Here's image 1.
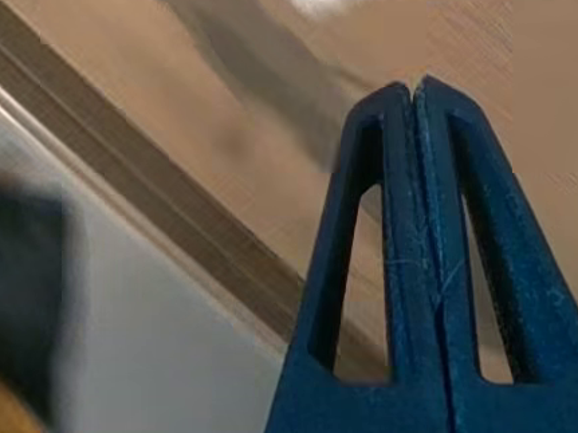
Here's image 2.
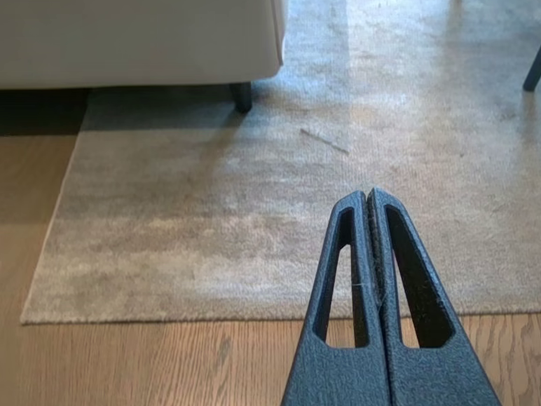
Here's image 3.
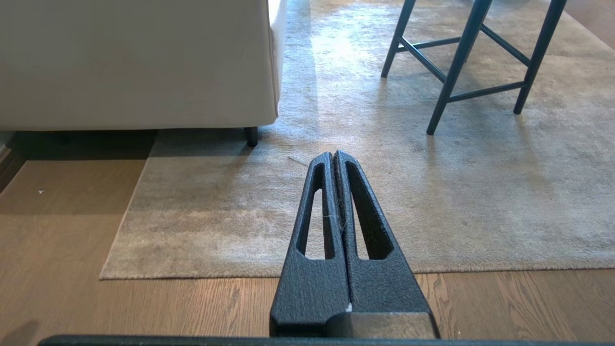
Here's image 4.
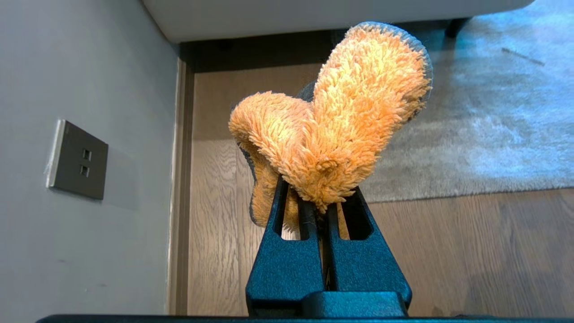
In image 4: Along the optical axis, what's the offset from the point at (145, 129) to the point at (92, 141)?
-157 mm

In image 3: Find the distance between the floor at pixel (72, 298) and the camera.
740 mm

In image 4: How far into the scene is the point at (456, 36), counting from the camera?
811 mm

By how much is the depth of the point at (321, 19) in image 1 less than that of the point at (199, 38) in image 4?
216 mm

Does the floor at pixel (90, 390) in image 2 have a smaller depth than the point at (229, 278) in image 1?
yes

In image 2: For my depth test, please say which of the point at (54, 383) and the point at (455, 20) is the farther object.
the point at (455, 20)

